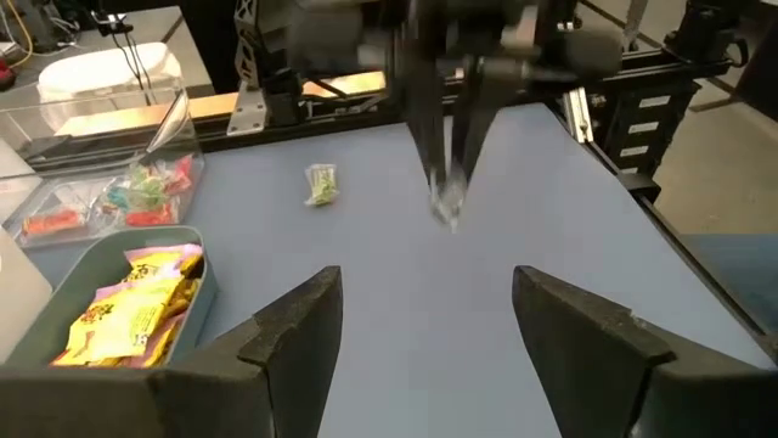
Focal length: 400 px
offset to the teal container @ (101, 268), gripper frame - Left 10.4 inches, then down 3.9 inches, then forward 8.3 inches
